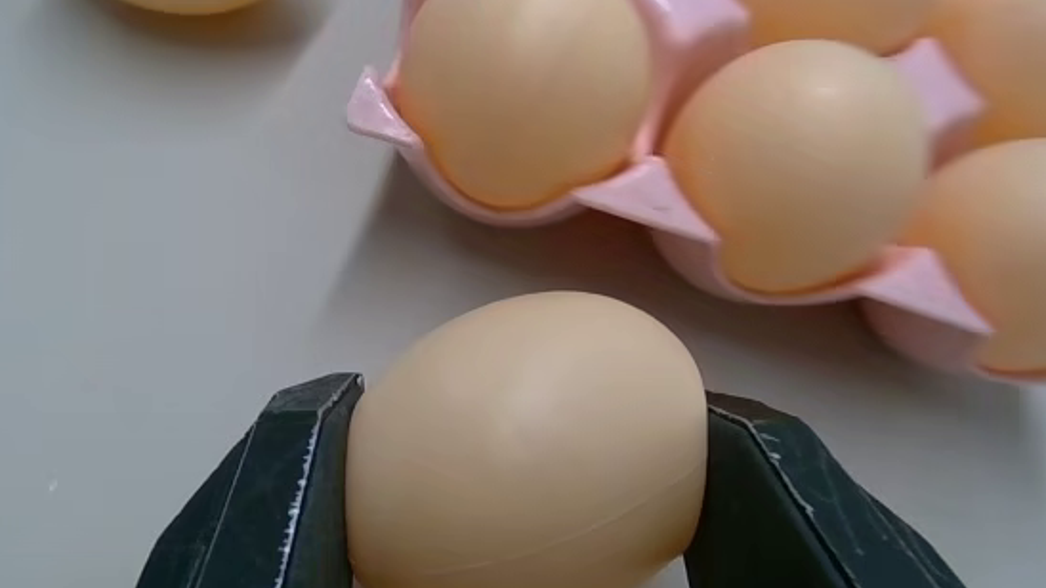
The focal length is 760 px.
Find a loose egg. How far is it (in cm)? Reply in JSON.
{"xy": [529, 459], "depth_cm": 7.5}
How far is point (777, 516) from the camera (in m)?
0.070
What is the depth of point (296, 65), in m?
0.145
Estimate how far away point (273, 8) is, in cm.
15.1
